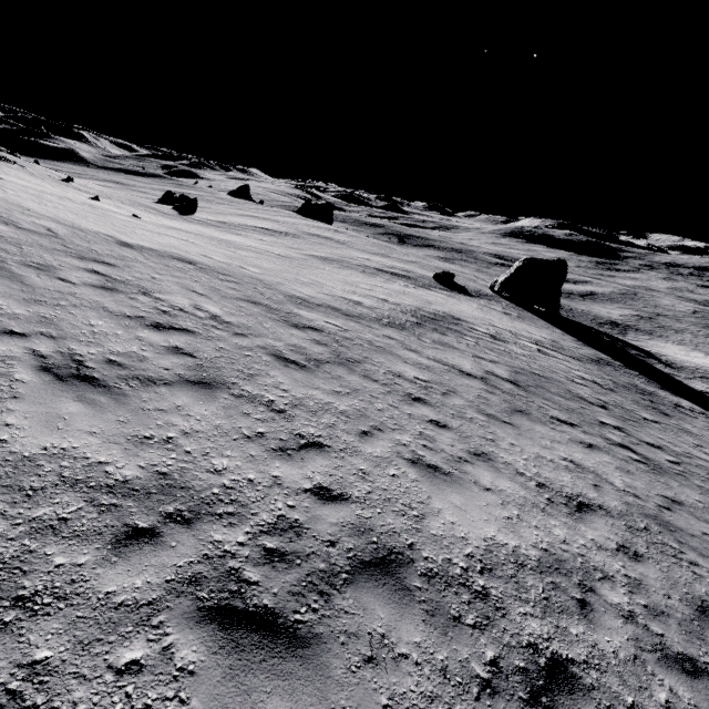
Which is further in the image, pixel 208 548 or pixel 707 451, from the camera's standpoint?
pixel 707 451

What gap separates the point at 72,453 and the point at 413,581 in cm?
432

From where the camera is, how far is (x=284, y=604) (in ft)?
11.8

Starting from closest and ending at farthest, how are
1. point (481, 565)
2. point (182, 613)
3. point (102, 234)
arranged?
point (182, 613)
point (481, 565)
point (102, 234)

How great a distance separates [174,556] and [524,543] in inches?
204

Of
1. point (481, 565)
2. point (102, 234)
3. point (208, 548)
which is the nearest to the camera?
point (208, 548)

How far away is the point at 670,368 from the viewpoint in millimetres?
33094

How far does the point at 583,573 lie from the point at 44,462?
760 centimetres

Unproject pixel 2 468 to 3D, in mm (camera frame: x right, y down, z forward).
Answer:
(-3558, 1149, 3586)

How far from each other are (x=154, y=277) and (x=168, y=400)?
623 centimetres

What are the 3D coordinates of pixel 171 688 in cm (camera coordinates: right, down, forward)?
(-140, 255, 271)

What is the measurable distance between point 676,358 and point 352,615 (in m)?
50.3

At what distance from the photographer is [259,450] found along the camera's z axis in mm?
5410

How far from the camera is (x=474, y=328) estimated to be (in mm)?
21578

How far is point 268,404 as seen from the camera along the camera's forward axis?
21.5 feet

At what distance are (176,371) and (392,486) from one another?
4.29 meters

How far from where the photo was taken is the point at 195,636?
10.0 ft

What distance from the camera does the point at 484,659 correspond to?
3.91 meters

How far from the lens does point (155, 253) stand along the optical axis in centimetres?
1320

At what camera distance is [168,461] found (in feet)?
14.8

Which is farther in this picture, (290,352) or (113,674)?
(290,352)

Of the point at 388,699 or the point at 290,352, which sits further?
the point at 290,352

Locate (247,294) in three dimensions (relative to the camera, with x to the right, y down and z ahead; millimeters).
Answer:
(-3729, -2106, 12367)
